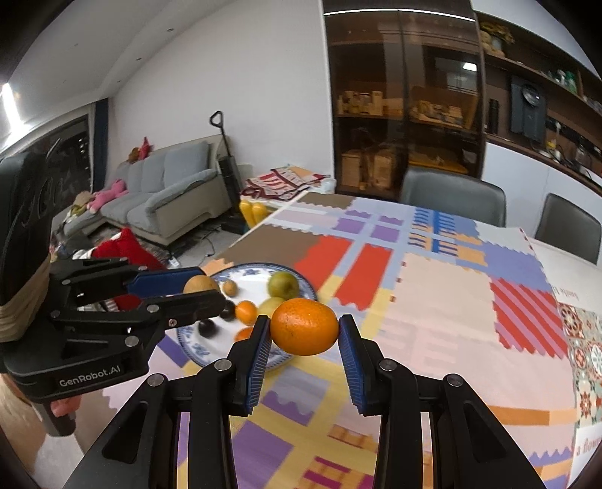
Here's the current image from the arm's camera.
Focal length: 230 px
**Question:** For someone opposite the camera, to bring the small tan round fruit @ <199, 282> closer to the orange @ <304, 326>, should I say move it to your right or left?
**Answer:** left

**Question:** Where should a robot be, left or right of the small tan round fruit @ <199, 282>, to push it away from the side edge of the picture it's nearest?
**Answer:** left

